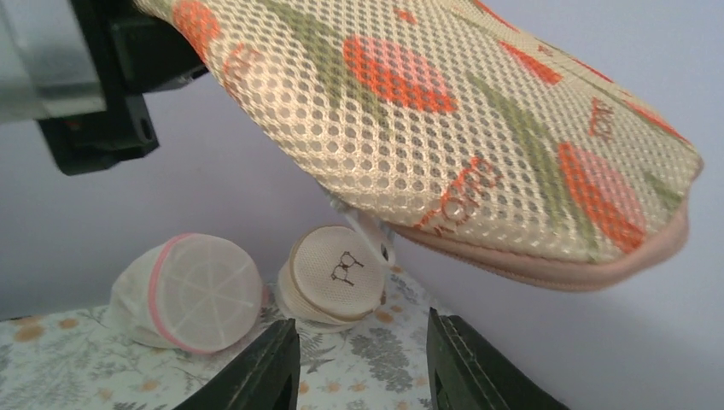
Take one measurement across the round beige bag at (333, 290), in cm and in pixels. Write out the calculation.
Real span ≈ 15.1 cm
Edge pixels: (297, 243), (358, 322)
Span in the image = √((358 - 297)² + (322 - 243)²) = 100 px
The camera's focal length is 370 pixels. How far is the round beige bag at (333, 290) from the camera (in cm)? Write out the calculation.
Depth = focal length · real span / span in the image = 370 · 15.1 / 100 = 55.9 cm
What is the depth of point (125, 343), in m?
0.485
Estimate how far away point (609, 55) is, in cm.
46.2
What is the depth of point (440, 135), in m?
0.080
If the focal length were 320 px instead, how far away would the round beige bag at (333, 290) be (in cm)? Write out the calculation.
Depth = focal length · real span / span in the image = 320 · 15.1 / 100 = 48.3 cm
